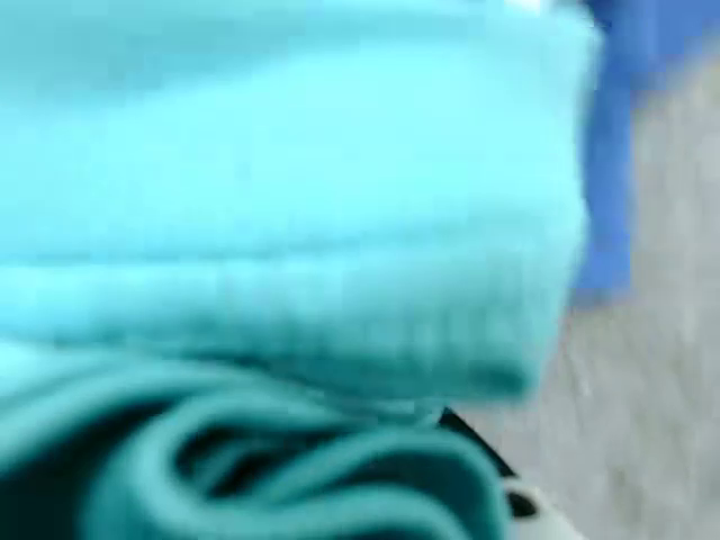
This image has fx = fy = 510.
- how far away is point x=674, y=142 from the camera in this shot
a: 5.7 in
b: 1.7 in
c: 3.8 in
d: 2.5 in
- a
- What is the Euclidean distance between the blue shirt at x=610, y=169 and point x=674, y=142?
a: 1.3 in
b: 0.8 in
- b
- Compute the depth of the blue shirt at x=610, y=169 in camera coordinates.
a: 5.7 in
b: 2.9 in
- a
- how far is point x=622, y=478 from point x=620, y=325 in real life
a: 2.7 in
b: 1.7 in
- b
- What's the as-the-crow-flies distance from point x=638, y=434 to point x=684, y=190?
a: 1.2 in
b: 2.7 in
c: 1.8 in
d: 0.8 in
- b
